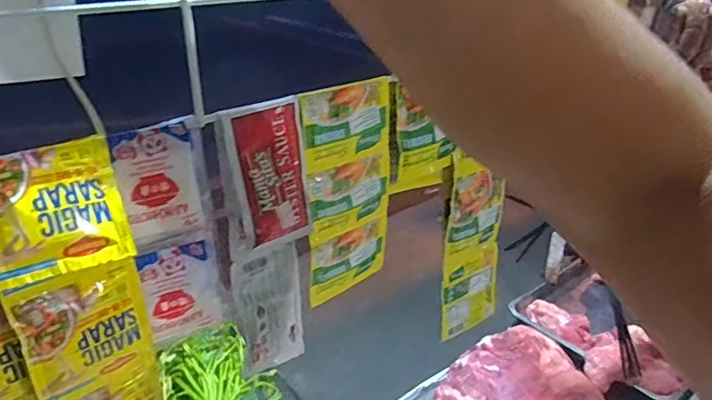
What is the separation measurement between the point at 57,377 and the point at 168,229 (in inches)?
4.11

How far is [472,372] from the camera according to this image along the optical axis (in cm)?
104.5

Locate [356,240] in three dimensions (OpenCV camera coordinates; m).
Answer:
(0.001, 0.036, 0.474)

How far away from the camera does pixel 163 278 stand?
0.36 metres

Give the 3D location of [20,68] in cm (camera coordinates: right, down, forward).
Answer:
(-18.1, -7.1, 28.6)

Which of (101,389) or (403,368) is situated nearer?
(101,389)

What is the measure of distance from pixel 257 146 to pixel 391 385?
1682mm

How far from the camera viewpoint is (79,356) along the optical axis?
321mm

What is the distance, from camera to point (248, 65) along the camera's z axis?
1.363ft

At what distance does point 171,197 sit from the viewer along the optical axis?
0.34 meters

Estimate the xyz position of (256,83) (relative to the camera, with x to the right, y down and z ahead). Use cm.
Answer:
(-8.0, -9.4, 42.3)

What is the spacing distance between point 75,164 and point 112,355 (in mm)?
124

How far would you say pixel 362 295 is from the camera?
1.90 meters

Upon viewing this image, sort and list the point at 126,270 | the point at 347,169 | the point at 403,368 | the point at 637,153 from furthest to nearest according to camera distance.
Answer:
the point at 403,368 > the point at 347,169 > the point at 126,270 > the point at 637,153

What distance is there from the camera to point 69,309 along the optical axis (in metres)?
0.31

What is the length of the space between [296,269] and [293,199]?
8.1 cm

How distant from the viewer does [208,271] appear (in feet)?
1.23

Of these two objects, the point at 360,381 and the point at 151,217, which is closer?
the point at 151,217

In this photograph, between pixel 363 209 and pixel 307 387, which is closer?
pixel 363 209

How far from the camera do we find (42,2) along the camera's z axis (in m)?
0.28

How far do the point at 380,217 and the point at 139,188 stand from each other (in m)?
0.22

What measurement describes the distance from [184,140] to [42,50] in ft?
0.29

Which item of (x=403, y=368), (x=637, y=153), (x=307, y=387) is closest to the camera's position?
(x=637, y=153)
